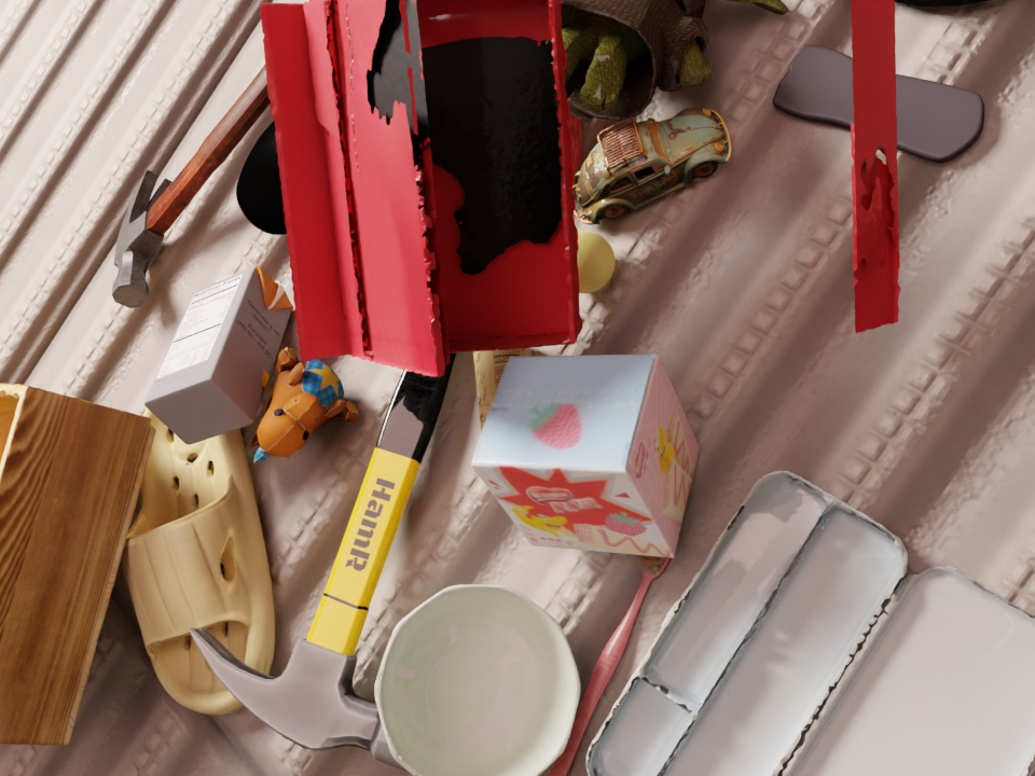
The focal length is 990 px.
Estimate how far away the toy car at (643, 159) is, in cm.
63.5
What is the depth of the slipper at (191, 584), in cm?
71.7
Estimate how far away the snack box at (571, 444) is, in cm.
56.1
